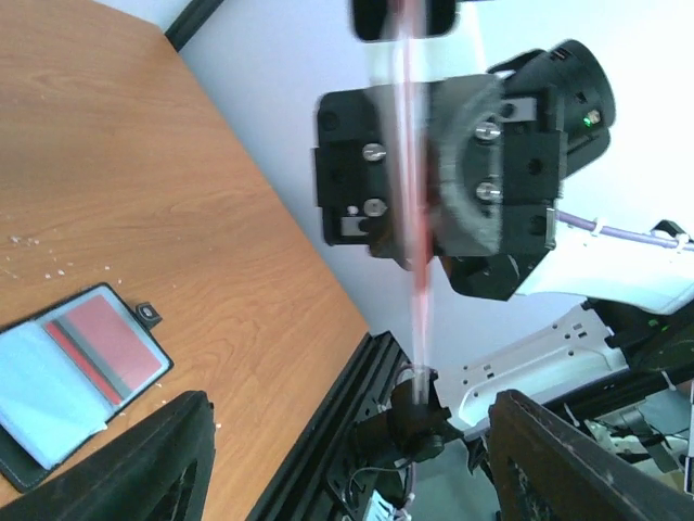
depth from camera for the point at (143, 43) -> Its depth is about 71.8 cm.
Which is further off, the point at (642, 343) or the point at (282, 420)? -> The point at (282, 420) sits farther back.
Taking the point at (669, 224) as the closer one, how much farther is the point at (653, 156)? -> Around 28.7 cm deeper.
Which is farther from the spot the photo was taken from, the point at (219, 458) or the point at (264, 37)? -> The point at (264, 37), it's more distant.
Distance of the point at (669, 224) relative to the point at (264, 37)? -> I'd say 73.4 cm.
